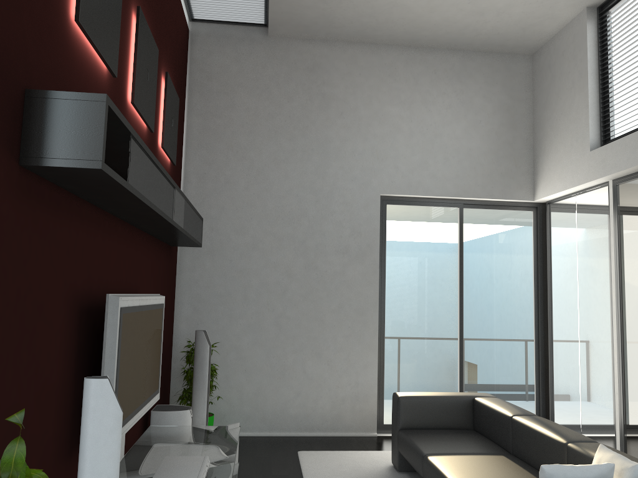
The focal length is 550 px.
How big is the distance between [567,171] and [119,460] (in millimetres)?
5249

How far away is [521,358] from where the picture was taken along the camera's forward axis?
6.47 meters

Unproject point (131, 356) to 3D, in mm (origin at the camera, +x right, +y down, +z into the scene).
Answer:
(-1090, 682, 3207)

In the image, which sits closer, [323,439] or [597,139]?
[597,139]

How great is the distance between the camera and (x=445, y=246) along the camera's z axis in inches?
255

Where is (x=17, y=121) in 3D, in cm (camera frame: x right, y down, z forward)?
(-113, -44, 207)

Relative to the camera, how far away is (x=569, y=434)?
11.7 ft

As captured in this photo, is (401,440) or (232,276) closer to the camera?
(401,440)

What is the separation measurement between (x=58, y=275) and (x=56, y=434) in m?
0.76

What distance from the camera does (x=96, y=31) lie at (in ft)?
9.19

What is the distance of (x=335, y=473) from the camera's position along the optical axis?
4727 mm

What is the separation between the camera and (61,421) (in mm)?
2660

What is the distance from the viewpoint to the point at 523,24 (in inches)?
236

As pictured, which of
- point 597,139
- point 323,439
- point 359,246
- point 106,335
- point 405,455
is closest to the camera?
point 106,335

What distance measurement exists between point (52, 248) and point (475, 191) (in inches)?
199

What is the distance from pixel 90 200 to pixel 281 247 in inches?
134

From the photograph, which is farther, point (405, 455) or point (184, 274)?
point (184, 274)

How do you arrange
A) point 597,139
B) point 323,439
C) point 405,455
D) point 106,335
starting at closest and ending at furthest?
point 106,335 < point 405,455 < point 597,139 < point 323,439

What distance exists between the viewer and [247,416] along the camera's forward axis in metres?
5.96

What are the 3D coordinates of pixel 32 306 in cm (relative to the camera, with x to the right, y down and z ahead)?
(-118, 28, 227)

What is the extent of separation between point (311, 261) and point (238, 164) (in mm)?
1378

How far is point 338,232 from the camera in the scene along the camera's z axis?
6262mm

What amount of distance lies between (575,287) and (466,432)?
2227mm
